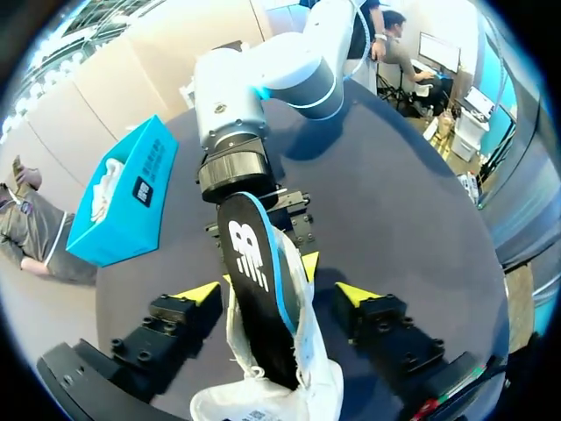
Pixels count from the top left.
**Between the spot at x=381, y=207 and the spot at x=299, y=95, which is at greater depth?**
The spot at x=381, y=207.

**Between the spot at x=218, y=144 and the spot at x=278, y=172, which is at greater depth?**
The spot at x=278, y=172.

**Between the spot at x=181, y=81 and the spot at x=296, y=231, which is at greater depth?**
The spot at x=181, y=81.

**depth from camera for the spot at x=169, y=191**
40.0 cm.

